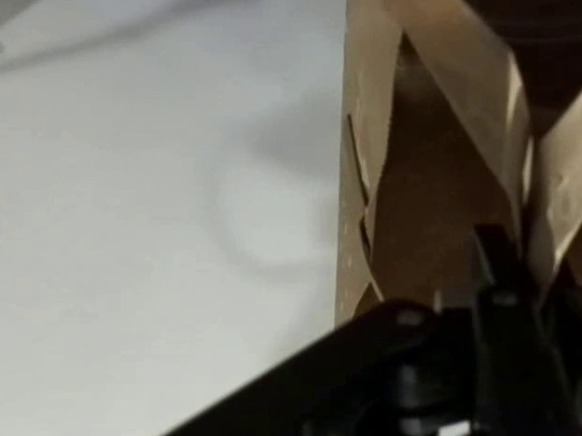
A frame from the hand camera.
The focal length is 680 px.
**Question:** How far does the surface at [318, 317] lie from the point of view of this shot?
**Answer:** About 69.6 cm

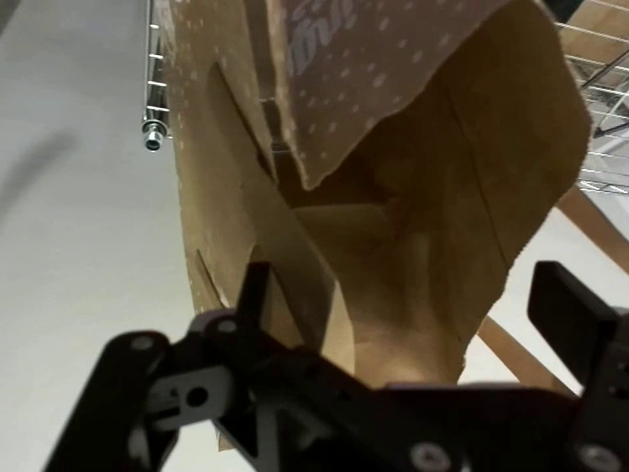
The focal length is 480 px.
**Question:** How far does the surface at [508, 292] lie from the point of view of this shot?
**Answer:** About 69.7 cm

